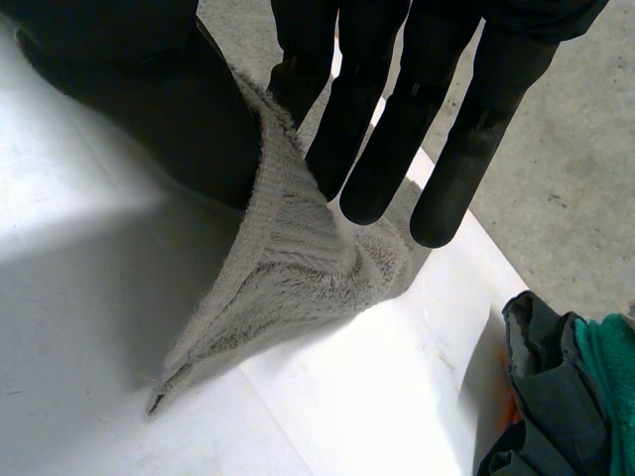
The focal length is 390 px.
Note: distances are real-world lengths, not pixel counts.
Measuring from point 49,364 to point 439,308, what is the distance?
0.285 m

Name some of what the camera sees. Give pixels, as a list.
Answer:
- cloth (288, 269)

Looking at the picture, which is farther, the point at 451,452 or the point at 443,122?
the point at 443,122

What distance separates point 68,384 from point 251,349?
0.072 meters

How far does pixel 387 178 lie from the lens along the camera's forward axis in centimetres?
13.1

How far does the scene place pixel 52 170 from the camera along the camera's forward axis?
6.24 inches

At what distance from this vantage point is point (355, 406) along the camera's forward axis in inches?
7.98

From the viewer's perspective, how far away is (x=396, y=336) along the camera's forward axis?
264mm

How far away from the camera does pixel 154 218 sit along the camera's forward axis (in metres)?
0.180

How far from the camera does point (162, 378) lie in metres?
0.139

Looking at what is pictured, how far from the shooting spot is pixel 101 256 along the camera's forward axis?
0.153 m

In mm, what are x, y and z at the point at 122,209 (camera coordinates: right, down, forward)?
(-84, -11, 171)

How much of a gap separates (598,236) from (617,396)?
0.406 metres

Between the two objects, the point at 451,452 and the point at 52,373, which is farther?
the point at 451,452

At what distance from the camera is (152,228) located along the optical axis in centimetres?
17.6

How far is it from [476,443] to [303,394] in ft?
0.494

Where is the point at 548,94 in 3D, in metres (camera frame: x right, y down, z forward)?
(0.325, -0.195, 0.538)

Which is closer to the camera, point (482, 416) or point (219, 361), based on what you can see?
point (219, 361)
